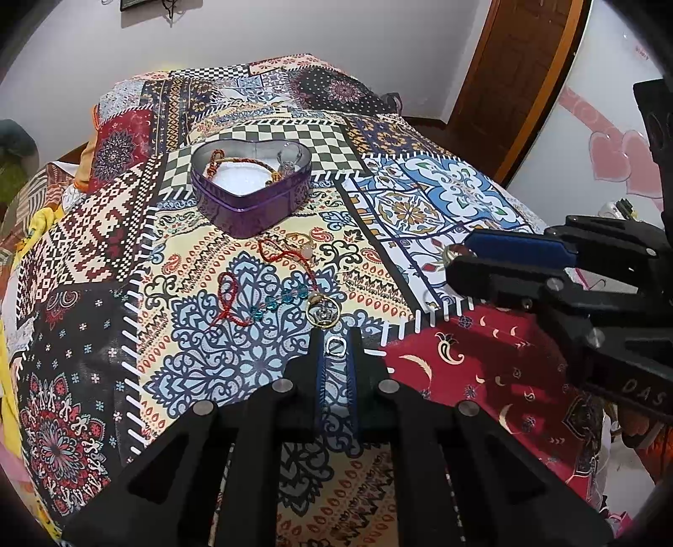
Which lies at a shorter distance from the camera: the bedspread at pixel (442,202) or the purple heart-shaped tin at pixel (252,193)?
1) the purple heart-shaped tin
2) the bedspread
1) the purple heart-shaped tin
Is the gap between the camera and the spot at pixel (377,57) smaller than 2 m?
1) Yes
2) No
1) Yes
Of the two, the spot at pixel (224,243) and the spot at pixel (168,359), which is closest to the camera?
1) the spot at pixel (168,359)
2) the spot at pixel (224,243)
1) the spot at pixel (168,359)
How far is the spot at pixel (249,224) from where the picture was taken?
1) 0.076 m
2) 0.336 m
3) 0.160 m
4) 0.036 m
3) 0.160 m
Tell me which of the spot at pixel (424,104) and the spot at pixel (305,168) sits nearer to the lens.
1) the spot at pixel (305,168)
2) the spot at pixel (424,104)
1) the spot at pixel (305,168)
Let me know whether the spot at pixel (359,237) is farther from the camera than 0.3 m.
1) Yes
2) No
2) No
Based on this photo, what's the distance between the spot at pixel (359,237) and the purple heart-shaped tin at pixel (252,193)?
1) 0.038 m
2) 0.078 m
2) 0.078 m
